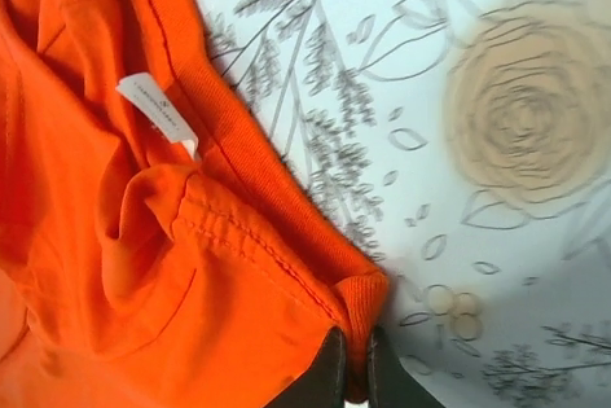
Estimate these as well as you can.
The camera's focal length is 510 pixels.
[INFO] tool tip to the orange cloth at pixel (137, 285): 11cm
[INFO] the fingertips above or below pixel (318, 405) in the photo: Above
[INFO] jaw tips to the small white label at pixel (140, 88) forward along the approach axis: 7cm
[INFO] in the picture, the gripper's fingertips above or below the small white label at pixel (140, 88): Below
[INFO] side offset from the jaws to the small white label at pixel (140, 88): Left by 7cm
